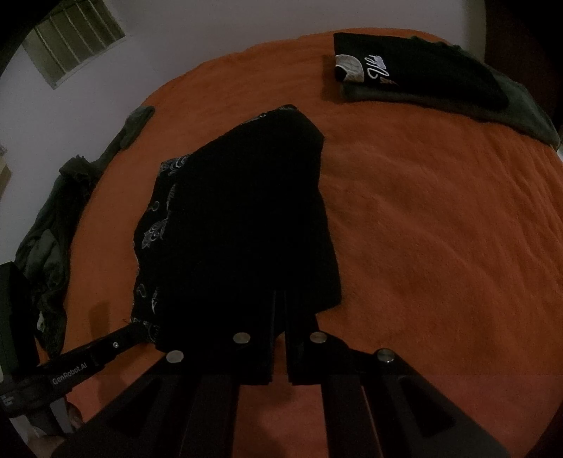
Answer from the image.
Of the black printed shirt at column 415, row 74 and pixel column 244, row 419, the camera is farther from the black printed shirt at column 415, row 74.
